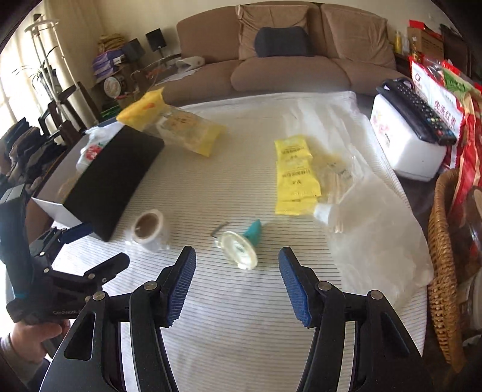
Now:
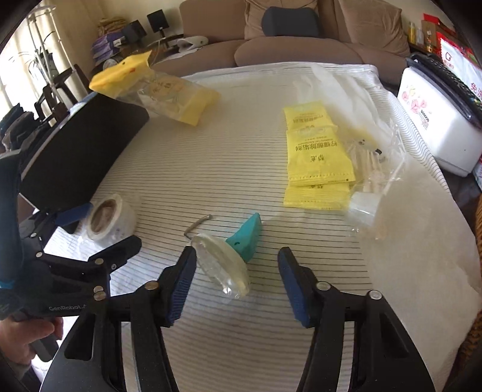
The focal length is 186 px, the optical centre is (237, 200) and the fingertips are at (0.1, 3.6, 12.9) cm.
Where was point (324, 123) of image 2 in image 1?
[304, 154]
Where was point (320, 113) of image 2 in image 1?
[302, 145]
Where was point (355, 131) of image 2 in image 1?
[328, 156]
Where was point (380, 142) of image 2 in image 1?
[347, 163]
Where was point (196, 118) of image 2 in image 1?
[208, 149]
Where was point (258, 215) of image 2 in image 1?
[259, 220]
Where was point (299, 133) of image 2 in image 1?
[285, 163]
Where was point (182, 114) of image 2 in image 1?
[197, 146]
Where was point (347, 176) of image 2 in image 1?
[315, 193]
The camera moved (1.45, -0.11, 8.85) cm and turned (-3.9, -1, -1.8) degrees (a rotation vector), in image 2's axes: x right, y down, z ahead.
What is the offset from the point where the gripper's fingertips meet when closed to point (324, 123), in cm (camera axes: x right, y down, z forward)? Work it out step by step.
Match in image 1: (304, 154)
Lens distortion: too large to triangulate
Depth: about 18.5 cm
Right of the camera: about 10.2 cm
Down from the camera: about -8.8 cm
Offset = (right, down, depth) - fingertips = (10.2, -8.8, 18.5) - (0.1, 3.6, 12.9) = (10.1, -12.4, 5.6) cm
If I closed now, would that point be between the fingertips? no
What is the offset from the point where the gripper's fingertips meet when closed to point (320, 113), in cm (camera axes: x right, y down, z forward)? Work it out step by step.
Match in image 1: (302, 145)
Lens distortion: too large to triangulate
Depth: about 19.7 cm
Right of the camera: about 10.5 cm
Down from the camera: about -10.8 cm
Offset = (right, down, depth) - fingertips = (10.5, -10.8, 19.7) - (0.1, 3.6, 12.9) = (10.4, -14.4, 6.8) cm
If I closed now, would that point be between the fingertips? no
